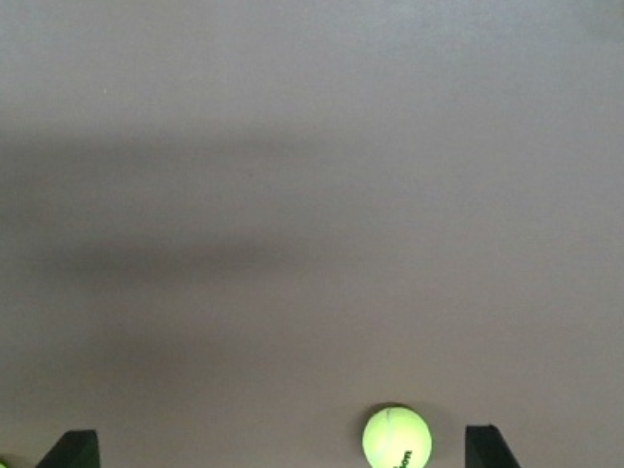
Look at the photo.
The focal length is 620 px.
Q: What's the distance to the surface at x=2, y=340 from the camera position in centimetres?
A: 65.3
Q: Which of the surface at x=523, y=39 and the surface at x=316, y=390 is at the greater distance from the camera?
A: surface at x=316, y=390
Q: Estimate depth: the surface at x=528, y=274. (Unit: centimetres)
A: 60.3
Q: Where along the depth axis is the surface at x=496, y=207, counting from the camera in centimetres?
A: 58.5
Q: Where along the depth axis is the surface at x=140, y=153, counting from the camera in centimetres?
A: 58.8
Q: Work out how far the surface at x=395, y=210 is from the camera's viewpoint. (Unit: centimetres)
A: 59.1
